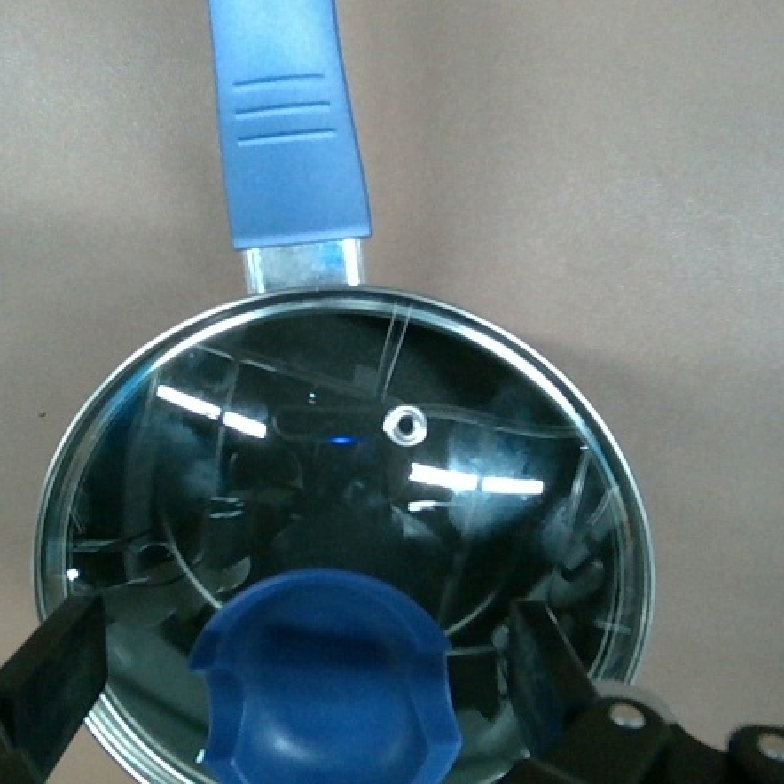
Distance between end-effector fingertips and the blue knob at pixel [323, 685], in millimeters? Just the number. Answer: 17
